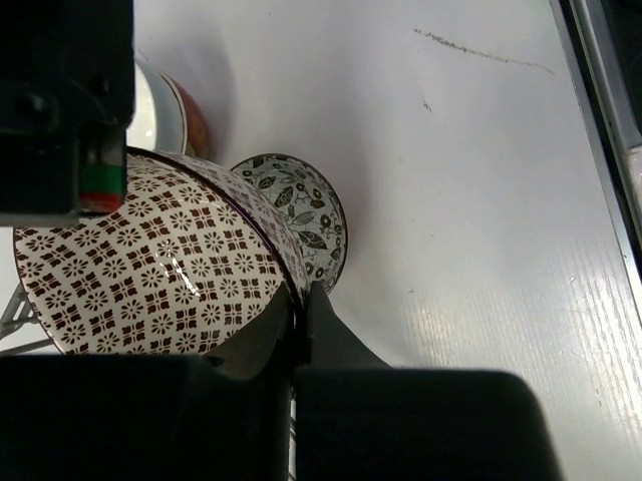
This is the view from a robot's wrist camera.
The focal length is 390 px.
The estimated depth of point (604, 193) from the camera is 25.0 cm.
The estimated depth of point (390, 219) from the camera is 30.1 cm.
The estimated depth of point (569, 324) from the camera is 26.1 cm.
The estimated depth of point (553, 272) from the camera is 26.3 cm.
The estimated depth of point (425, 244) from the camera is 29.3 cm.
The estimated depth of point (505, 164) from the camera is 27.0 cm.
